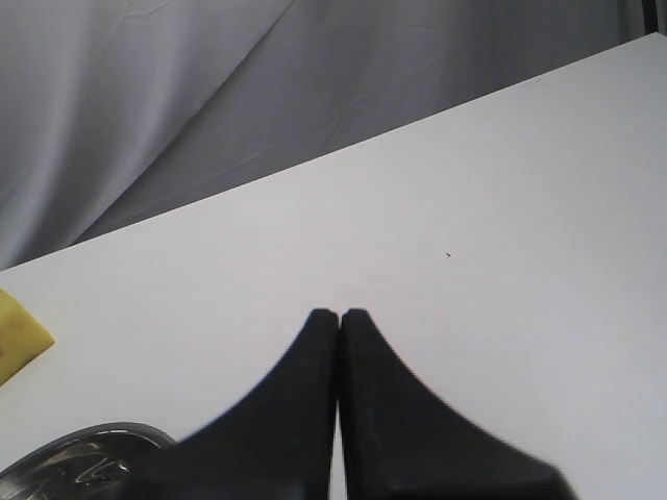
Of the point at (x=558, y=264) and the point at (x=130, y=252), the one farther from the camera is the point at (x=130, y=252).
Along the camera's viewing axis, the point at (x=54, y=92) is 1.14 m out.
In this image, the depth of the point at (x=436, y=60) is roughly 1.19 m.
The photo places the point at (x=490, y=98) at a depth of 0.67 m.
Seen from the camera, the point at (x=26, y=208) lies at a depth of 1.25 m.
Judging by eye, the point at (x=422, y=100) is 1.24 m from the camera.
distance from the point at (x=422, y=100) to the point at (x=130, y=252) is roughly 0.80 m
